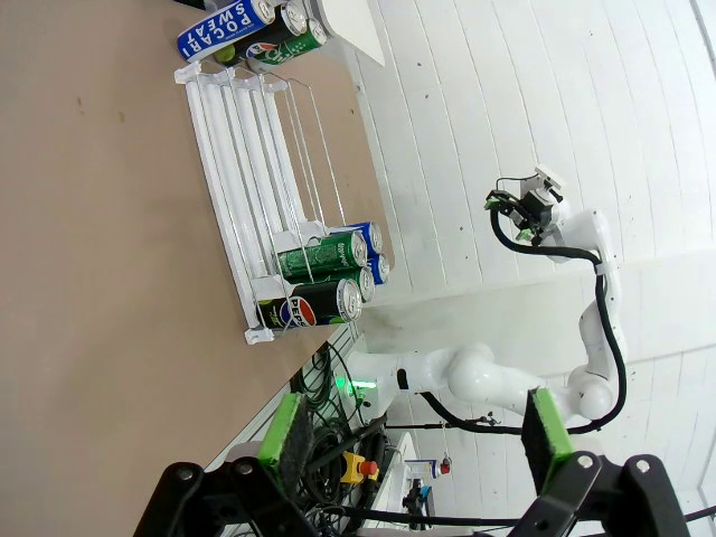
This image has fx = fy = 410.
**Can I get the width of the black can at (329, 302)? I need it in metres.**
Maybe 0.052 m.

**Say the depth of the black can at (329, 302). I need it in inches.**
The depth is 19.2 in.

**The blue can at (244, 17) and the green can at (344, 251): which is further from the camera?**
The green can is farther.

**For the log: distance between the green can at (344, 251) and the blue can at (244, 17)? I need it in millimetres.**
About 331 mm.

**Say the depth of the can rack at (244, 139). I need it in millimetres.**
Maybe 566 mm.

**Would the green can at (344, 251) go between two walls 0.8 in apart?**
No

